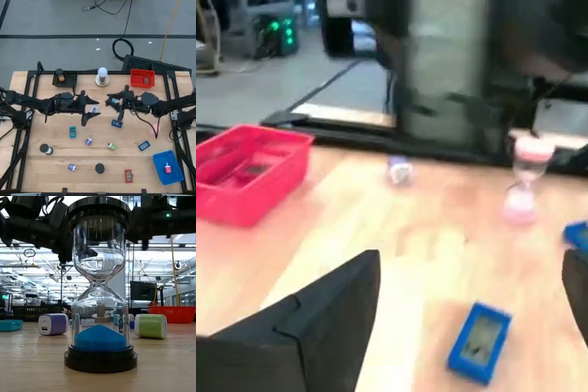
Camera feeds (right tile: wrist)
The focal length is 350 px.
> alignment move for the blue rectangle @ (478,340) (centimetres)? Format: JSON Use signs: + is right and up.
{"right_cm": 2.2, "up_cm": -14.6}
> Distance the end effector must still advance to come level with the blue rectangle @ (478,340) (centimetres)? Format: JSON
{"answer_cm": 13.0}
